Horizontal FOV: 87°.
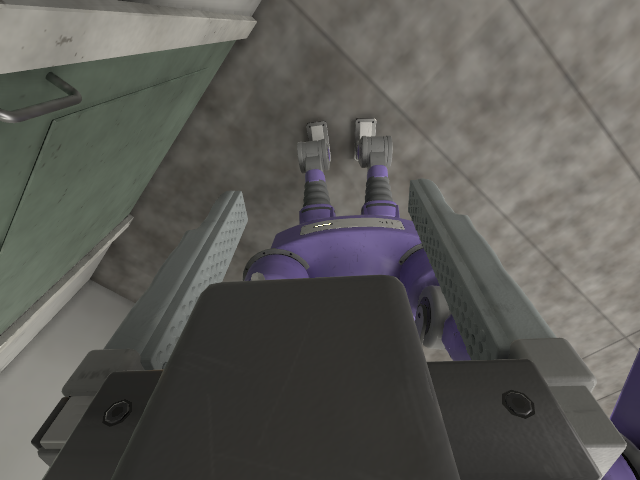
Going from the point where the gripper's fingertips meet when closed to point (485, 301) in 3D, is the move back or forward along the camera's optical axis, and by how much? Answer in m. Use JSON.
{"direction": "back", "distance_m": 0.079}

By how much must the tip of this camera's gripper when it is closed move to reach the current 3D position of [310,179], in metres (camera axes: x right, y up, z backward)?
(-0.031, 0.159, -0.829)

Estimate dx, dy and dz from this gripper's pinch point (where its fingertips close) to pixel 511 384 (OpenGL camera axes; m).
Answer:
(0.030, -0.044, 0.110)

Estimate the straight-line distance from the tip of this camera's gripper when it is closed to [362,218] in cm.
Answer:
63.1

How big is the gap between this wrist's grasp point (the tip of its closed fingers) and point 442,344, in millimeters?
503

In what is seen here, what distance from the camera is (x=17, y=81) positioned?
0.38 metres

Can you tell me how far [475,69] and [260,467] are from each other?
60.95 inches

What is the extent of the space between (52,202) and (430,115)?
1292mm

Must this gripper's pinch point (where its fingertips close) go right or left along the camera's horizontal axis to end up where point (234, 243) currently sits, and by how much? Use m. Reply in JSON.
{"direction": "left", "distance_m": 0.041}

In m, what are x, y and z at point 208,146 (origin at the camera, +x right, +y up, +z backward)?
(-0.488, 0.409, -1.475)

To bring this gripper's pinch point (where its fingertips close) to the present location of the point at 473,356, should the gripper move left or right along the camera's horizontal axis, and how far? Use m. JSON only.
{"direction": "right", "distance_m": 0.038}

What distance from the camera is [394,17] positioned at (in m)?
1.21

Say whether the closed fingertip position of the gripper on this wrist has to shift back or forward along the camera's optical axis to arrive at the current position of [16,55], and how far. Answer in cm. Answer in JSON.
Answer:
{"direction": "forward", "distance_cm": 15.1}

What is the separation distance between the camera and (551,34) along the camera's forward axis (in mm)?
1222

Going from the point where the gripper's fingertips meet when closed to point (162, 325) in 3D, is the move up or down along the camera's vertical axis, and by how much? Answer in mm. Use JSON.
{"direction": "down", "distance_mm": 43}

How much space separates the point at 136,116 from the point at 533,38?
53.65 inches

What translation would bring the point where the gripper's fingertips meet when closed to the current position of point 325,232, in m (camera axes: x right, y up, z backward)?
(0.009, -0.003, -0.572)

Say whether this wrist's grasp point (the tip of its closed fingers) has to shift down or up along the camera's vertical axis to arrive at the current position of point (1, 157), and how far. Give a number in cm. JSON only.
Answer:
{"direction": "up", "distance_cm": 9.0}

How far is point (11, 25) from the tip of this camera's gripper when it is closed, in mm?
340

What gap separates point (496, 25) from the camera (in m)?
1.21
